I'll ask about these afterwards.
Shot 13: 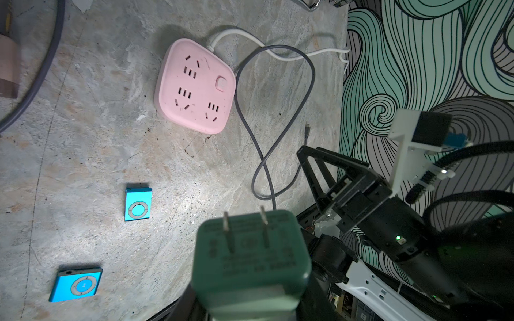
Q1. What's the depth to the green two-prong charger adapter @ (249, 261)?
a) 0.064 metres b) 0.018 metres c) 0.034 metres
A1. a) 0.064 metres

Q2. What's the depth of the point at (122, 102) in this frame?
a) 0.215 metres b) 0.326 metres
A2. a) 0.215 metres

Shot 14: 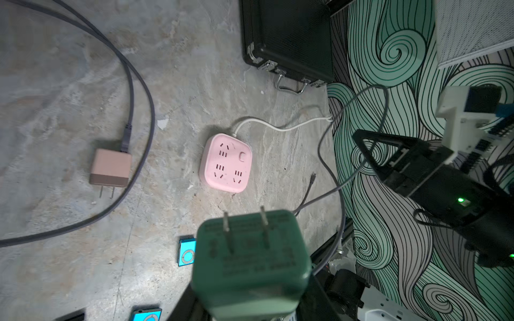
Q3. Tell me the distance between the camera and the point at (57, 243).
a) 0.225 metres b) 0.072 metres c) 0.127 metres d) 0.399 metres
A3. a) 0.225 metres

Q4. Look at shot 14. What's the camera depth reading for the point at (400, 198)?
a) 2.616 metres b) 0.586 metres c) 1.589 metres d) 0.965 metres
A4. b) 0.586 metres

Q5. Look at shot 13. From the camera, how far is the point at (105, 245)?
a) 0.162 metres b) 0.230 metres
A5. b) 0.230 metres

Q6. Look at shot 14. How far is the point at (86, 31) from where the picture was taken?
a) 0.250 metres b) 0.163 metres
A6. a) 0.250 metres

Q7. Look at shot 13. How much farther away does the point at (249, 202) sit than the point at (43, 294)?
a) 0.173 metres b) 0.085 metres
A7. a) 0.173 metres

